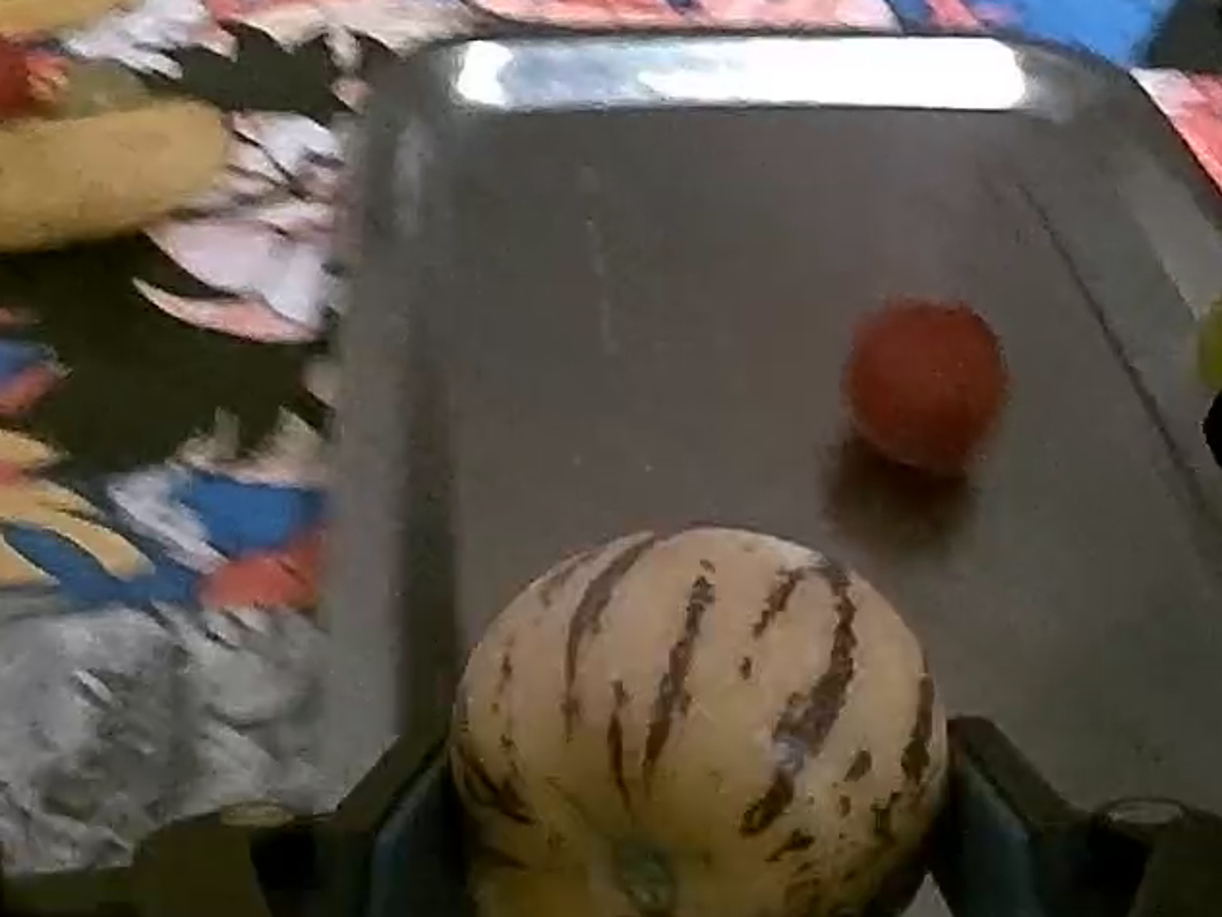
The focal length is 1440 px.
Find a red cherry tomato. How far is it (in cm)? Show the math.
Pixel: (923, 382)
Edge pixels: (903, 470), (946, 301)
Span in the image = √((946 − 903)² + (470 − 301)²) = 174 px
Real span ≈ 3.3 cm
Depth = focal length × real span / span in the image = 1440 × 3.3 / 174 = 27.3 cm
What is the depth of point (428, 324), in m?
0.29
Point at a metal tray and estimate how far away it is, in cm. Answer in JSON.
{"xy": [687, 227], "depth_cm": 33.2}
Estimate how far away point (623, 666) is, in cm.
13.0
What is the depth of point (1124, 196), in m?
0.36
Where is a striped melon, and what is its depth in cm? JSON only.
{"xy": [700, 769], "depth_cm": 12.5}
